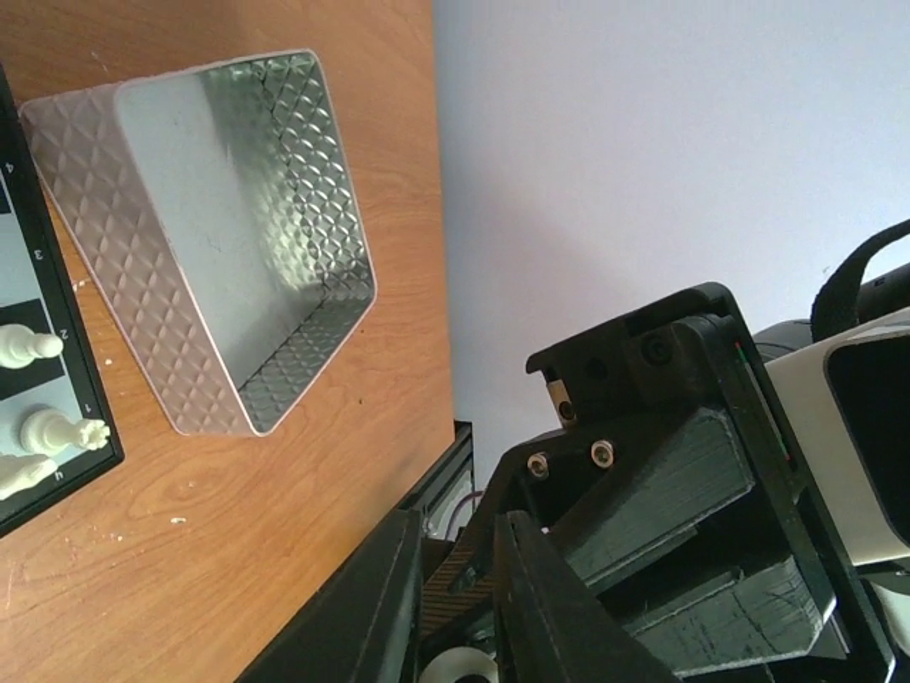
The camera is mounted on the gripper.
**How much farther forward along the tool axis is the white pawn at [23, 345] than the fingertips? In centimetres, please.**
10.2

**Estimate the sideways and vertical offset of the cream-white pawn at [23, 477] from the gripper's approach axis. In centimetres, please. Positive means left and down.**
(13.9, 4.2)

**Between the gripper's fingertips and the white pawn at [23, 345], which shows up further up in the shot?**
the white pawn at [23, 345]

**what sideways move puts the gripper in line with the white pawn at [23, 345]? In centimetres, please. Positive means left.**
15.3

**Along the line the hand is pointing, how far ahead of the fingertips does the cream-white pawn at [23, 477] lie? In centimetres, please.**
6.9

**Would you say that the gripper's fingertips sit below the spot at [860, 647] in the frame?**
no

